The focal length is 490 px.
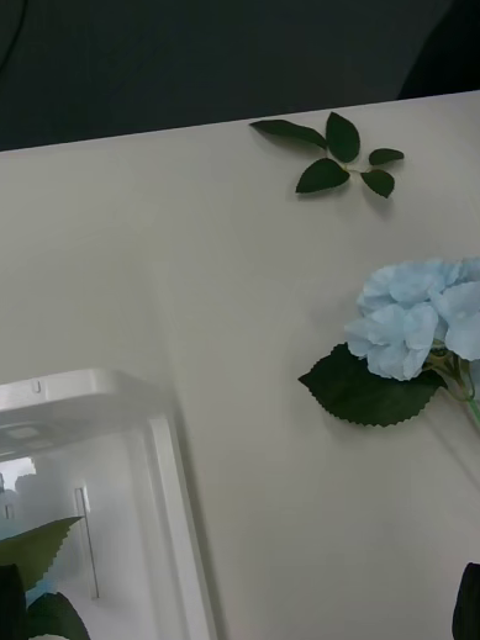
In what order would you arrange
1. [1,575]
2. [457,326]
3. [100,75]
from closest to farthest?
[1,575], [457,326], [100,75]

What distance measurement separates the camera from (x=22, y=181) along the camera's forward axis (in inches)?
16.43

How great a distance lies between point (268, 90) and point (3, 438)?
4.512 ft

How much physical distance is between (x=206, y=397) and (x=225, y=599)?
5.84 inches

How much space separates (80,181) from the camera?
0.425 m

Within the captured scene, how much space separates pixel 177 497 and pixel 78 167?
293 mm

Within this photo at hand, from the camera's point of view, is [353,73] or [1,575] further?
[353,73]

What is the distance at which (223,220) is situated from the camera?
434 mm

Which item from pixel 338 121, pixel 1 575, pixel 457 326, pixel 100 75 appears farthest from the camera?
pixel 100 75

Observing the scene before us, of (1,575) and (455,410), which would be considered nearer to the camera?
(1,575)

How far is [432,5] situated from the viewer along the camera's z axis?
1633 mm

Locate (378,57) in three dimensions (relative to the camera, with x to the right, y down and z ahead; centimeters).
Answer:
(43.1, -82.0, 153.0)

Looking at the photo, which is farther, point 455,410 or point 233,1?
point 233,1

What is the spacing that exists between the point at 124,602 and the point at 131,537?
43 millimetres

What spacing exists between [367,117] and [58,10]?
1301 millimetres

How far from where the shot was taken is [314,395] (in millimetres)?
394

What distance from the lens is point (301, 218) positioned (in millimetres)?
446

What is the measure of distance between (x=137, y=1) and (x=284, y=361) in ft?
4.836

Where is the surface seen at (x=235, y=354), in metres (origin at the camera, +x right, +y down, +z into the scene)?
(-0.004, 0.029, 0.397)

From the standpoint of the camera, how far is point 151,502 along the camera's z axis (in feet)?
1.135

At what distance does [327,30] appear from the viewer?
5.037 ft

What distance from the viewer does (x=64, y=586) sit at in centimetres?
32.2

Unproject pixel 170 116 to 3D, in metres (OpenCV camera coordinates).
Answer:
(-0.190, -0.561, 1.355)
